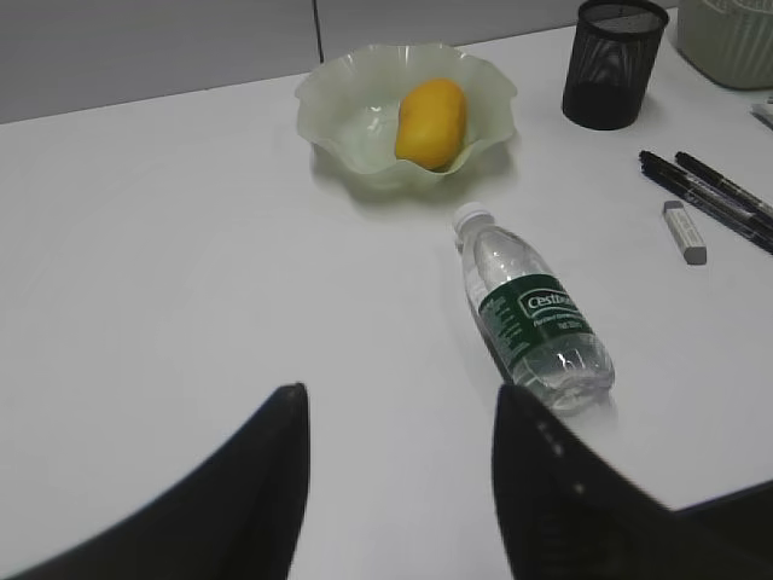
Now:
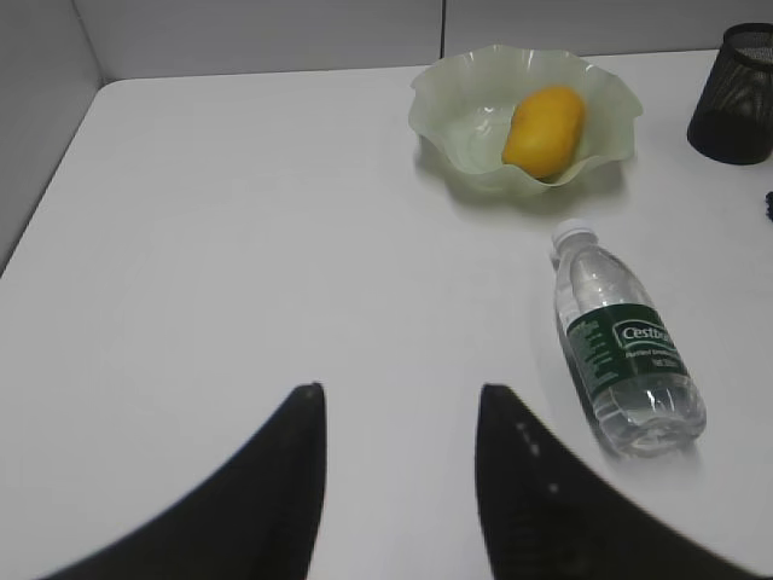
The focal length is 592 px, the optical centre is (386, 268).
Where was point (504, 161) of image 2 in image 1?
[397, 157]
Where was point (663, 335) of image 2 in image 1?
[565, 299]
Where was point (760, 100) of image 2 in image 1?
[620, 67]
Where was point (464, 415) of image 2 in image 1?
[395, 409]
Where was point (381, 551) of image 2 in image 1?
[332, 561]
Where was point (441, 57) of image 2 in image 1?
[321, 62]
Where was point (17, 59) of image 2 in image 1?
out of view
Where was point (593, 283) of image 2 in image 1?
[496, 261]
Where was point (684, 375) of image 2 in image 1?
[589, 333]
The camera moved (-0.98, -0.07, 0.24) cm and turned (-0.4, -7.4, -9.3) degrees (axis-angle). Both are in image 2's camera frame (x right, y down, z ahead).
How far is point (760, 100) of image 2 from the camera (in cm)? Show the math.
Same point in image 1: (620, 67)
Lens distortion: small
Without the rotation = (620, 67) rotated by (0.4, 7.4, 9.3) degrees = (747, 99)
Shift in x = 747 - 760 = -13 px
Pixels from centre = 747 - 386 = 361 px
Depth = (focal length * move right - pixels from centre * move ahead) / shift = (592 * (-0.98) - 361 * 0.24) / (-13) = (-580.16 - 86.64) / (-13) = -666.8 / (-13) = 51.3 cm
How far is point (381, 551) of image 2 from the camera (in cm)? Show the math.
Same point in image 1: (332, 561)
Lens distortion: small
Without the rotation = (332, 561) rotated by (0.4, 7.4, 9.3) degrees = (363, 547)
Shift in x = 363 - 381 = -18 px
Pixels from centre = 363 - 386 = -23 px
Depth = (focal length * move right - pixels from centre * move ahead) / shift = (592 * (-0.98) - (-23) * 0.24) / (-18) = (-580.16 - (-5.52)) / (-18) = -574.64 / (-18) = 31.9 cm
